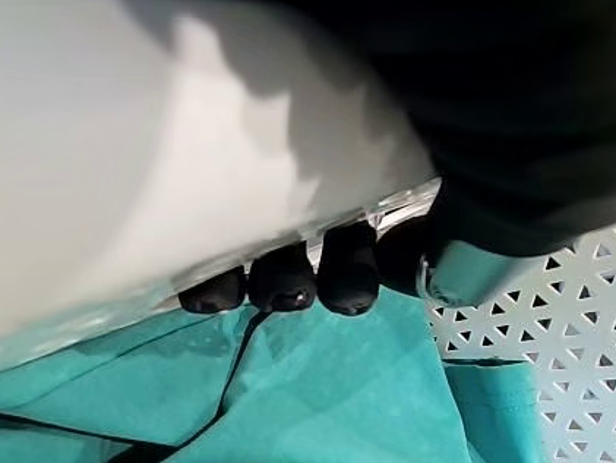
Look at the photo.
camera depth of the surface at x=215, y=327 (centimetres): 15
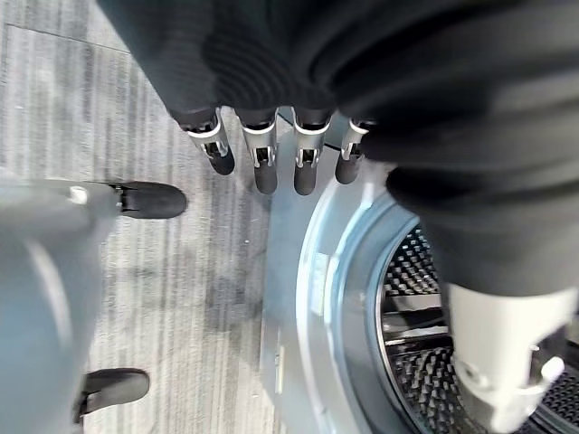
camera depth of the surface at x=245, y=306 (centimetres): 61
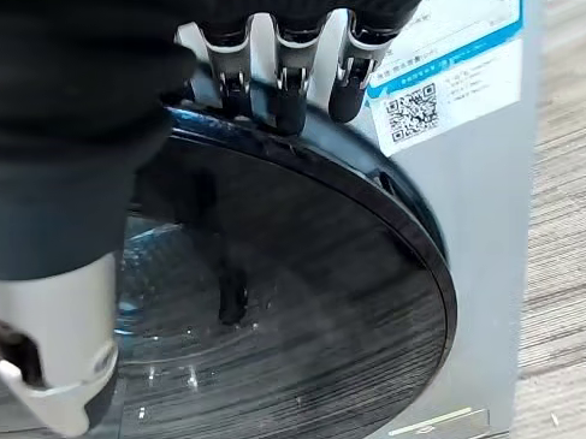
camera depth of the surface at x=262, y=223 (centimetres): 17
